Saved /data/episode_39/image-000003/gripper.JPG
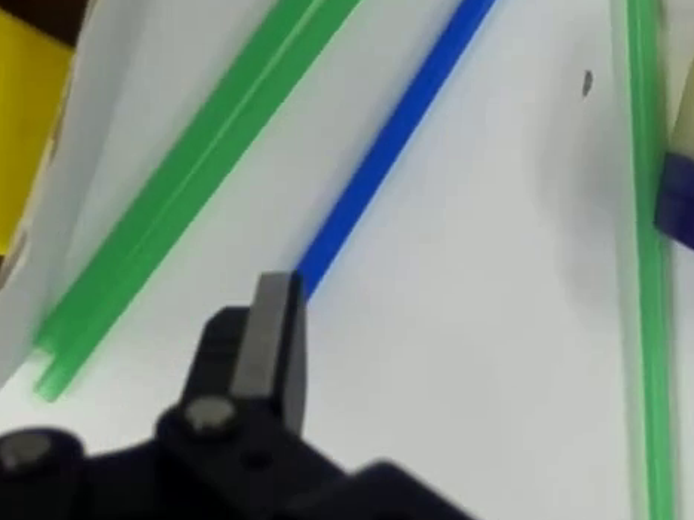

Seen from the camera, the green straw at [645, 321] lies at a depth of 310 millimeters.
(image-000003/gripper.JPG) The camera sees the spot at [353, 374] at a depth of 313 millimeters.
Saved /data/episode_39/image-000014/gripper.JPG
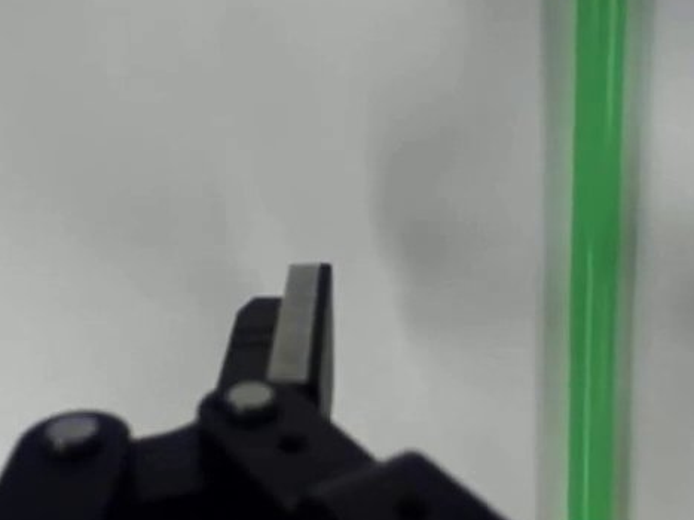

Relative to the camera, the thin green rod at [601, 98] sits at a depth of 162 millimeters.
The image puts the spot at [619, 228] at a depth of 169 millimeters.
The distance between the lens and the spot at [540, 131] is 165 millimeters.
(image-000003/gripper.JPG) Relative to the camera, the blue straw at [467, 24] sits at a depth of 286 millimeters.
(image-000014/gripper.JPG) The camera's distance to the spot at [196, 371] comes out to 186 millimeters.
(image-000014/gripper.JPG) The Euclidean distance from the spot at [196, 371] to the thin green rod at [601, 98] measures 86 millimeters.
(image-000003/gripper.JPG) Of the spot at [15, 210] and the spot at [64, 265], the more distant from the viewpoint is the spot at [64, 265].
